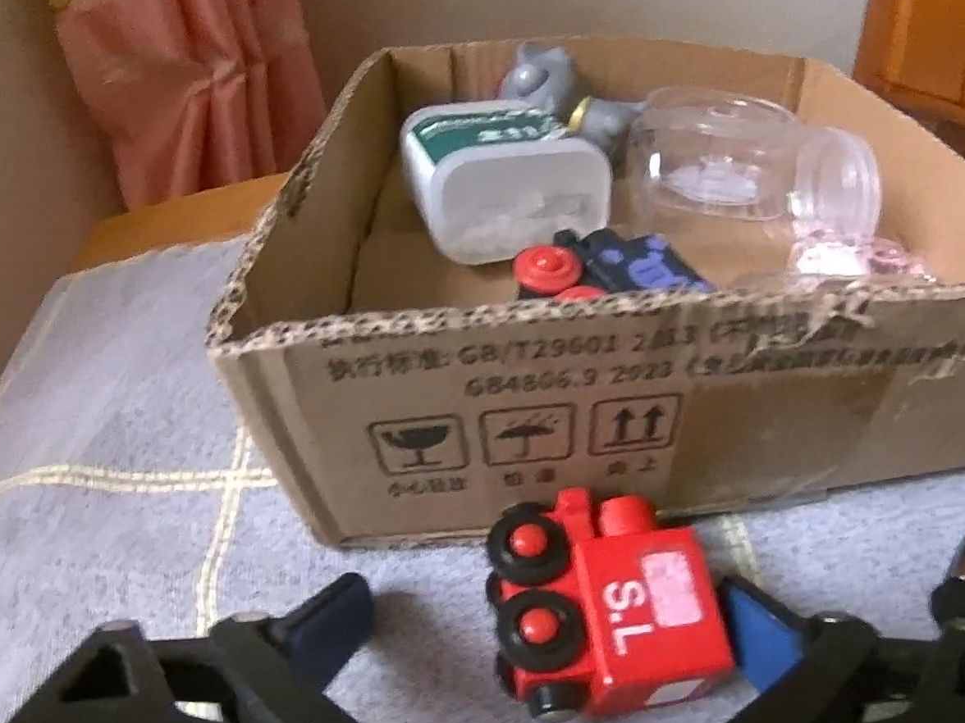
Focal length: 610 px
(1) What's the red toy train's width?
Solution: A grasp on the red toy train requires a jaw opening of about 1.9 inches.
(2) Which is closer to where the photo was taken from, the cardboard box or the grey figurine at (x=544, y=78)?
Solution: Between the cardboard box and the grey figurine at (x=544, y=78), the lens is nearest to the cardboard box.
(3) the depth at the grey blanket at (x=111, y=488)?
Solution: The estimated depth of the grey blanket from the camera is 6.7 inches.
